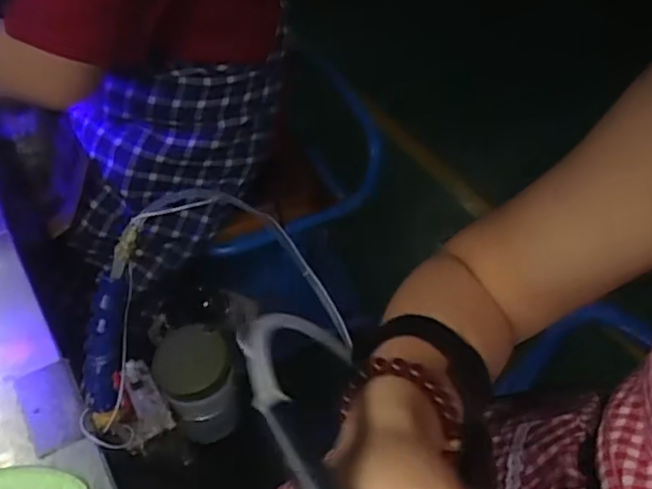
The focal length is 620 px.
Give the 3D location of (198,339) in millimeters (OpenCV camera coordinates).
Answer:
(-130, 96, 634)

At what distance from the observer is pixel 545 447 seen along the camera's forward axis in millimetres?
400

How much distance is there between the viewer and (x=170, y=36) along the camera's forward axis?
0.778m

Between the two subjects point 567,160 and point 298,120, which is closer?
point 567,160

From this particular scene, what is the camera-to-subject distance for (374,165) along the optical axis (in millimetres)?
1100

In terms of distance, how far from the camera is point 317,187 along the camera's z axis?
40.69 inches

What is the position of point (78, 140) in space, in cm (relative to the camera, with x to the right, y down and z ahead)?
(-34.7, -14.7, 87.9)

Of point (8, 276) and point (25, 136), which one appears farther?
point (25, 136)

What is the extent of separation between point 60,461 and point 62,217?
0.434 metres

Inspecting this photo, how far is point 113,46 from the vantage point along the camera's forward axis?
0.710 m

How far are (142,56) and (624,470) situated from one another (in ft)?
2.158

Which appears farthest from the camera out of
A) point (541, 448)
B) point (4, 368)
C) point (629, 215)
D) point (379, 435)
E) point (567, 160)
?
point (4, 368)

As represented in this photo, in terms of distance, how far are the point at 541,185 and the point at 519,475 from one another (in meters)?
0.193

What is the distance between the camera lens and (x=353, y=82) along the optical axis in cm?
112.1

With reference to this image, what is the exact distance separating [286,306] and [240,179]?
44.1 centimetres

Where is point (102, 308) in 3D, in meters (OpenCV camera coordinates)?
(-0.173, 0.050, 0.486)

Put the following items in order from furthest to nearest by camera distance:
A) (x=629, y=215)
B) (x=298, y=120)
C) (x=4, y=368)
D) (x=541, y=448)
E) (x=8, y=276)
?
(x=298, y=120)
(x=8, y=276)
(x=4, y=368)
(x=541, y=448)
(x=629, y=215)

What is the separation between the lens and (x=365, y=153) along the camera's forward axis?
107.7 centimetres

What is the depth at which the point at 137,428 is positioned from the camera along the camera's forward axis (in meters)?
0.604

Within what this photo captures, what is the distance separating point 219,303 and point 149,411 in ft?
2.058

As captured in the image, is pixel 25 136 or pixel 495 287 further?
pixel 25 136

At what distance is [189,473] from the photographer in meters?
0.660

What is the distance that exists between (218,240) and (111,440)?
456mm
